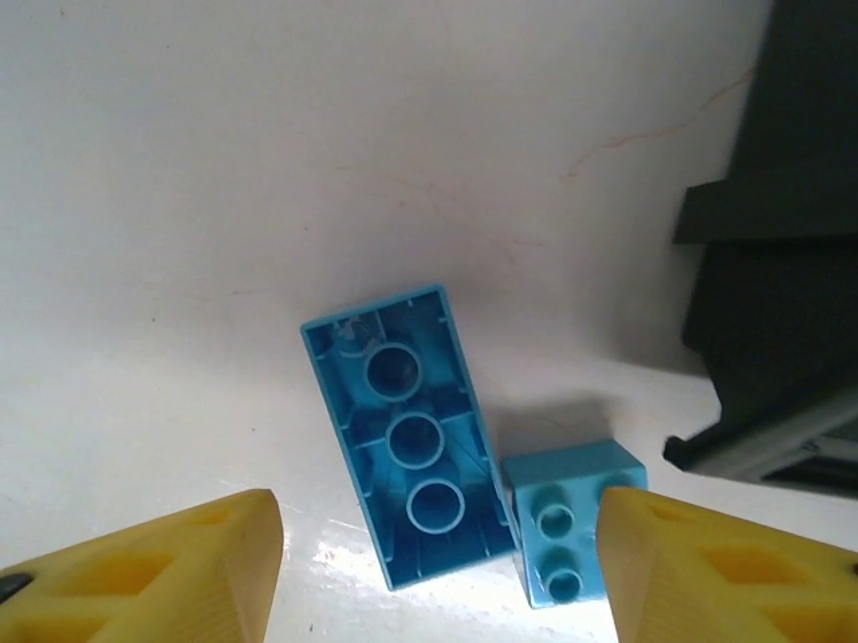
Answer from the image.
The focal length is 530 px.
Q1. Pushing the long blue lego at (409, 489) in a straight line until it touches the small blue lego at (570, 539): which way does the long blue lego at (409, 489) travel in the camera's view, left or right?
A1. right

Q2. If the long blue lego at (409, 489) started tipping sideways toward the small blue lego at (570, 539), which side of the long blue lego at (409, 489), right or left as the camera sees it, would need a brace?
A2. right

